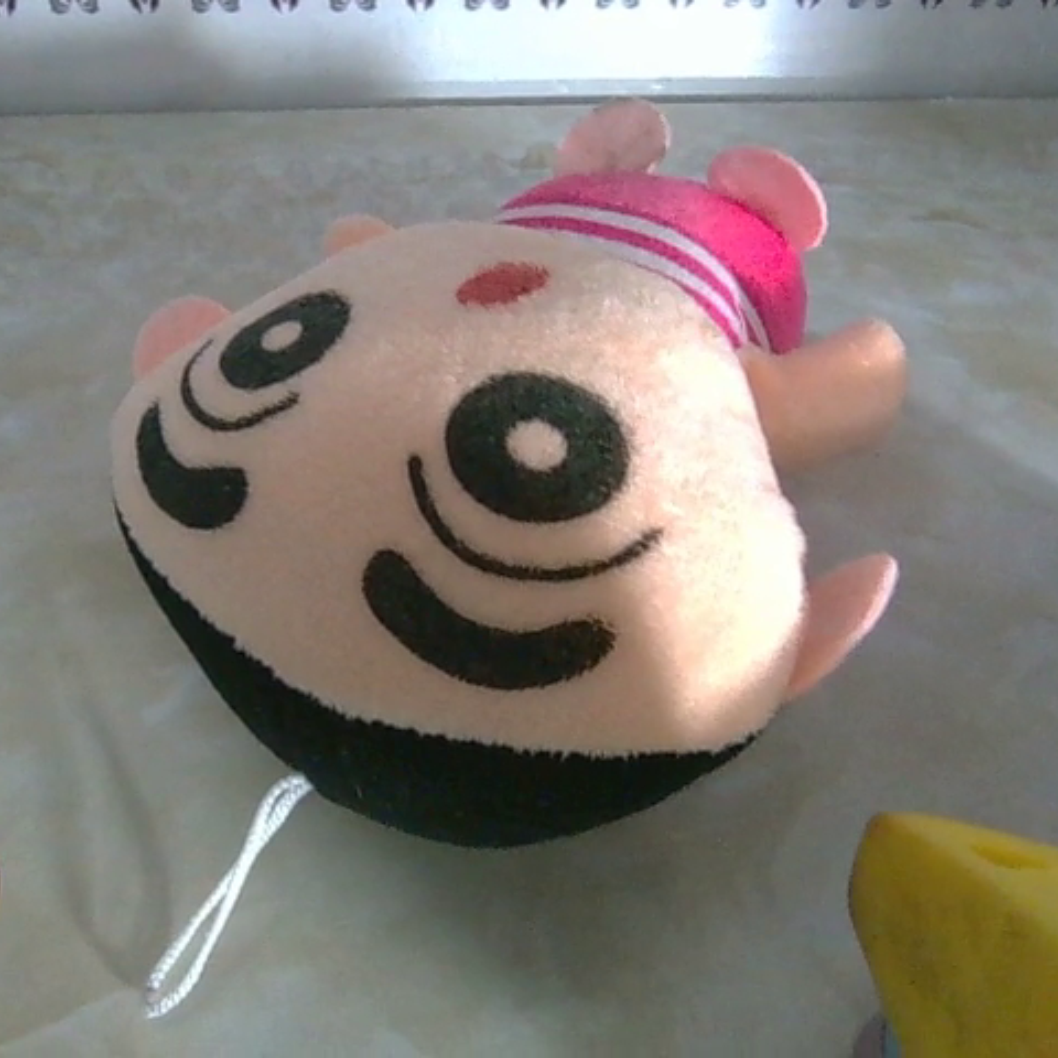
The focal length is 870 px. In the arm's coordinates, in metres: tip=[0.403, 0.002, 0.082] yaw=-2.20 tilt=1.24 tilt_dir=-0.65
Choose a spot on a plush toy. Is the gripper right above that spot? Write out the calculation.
Plush toy: pixel (474, 508)
Going straight down, the gripper lands at: (401, 1035)
Offset right in the picture ≈ 0.006 m
Offset up in the picture ≈ 0.038 m
Picture right, in the arm's axes = (cos(yaw), sin(yaw)) = (cos(-2.20), sin(-2.20)) = (-0.589, -0.808)
Picture up, in the arm's axes = (-sin(yaw), cos(yaw)) = (0.808, -0.589)
Move = offset right × picture right + offset up × picture up = 0.006 × (-0.589, -0.808) + 0.038 × (0.808, -0.589) = (0.027, -0.027) m
Target = tip + move = (0.403, 0.002) + (0.027, -0.027) = (0.430, -0.025) m
Length of the move = √(0.027² + (-0.027)²) = 0.038 m
Lined up (within 0.02 m)? 0.038 ≥ 0.02, so no
